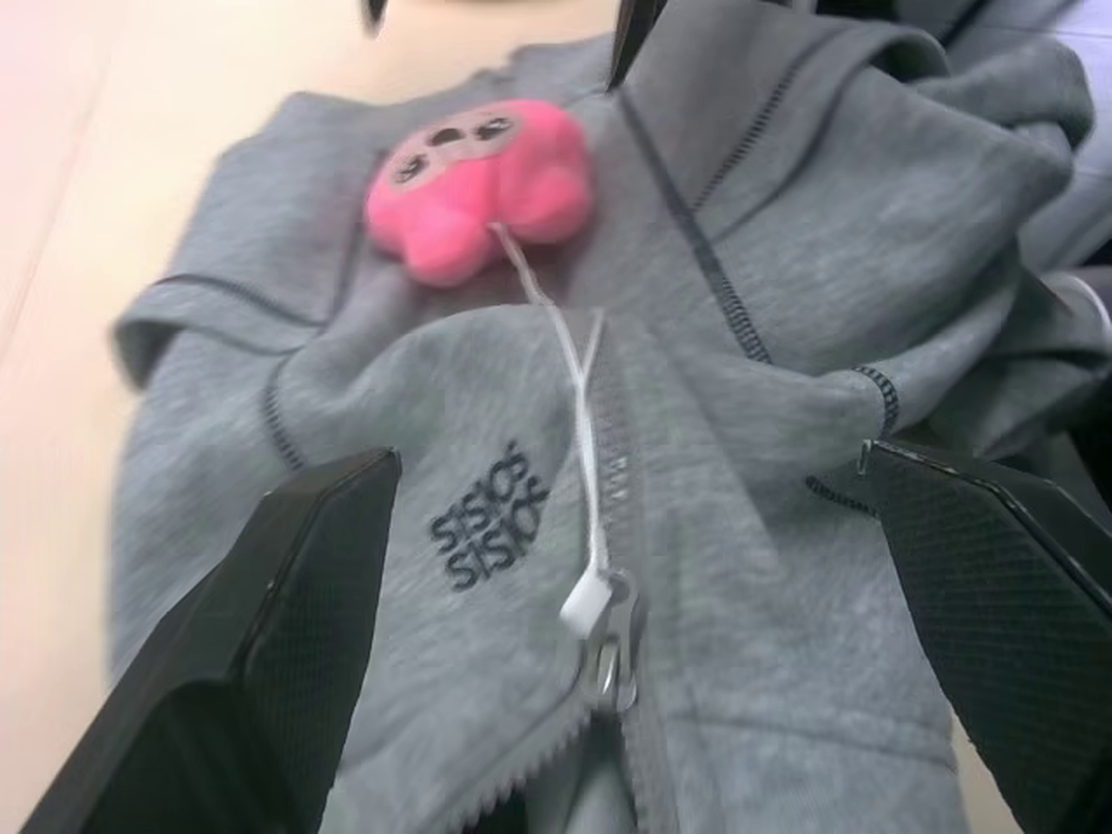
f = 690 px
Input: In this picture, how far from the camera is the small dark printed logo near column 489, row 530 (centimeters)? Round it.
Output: Somewhere near 17 centimeters.
